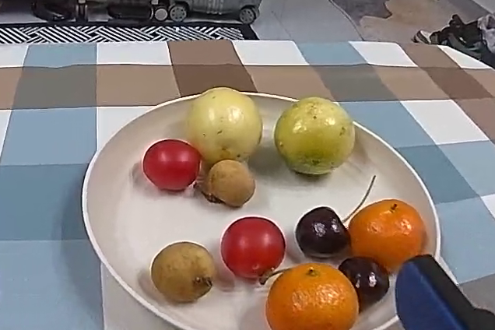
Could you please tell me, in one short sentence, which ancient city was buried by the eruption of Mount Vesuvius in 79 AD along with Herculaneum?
Pompeii was buried by that eruption.
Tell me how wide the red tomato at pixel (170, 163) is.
40 mm
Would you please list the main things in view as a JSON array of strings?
["white plate", "yellow-green round fruits", "red round fruits", "small brown round fruits", "dark cherries", "small orange citrus fruits", "checkered tablecloth"]
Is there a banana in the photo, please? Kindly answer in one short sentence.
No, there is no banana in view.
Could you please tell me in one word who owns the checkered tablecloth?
Unknown
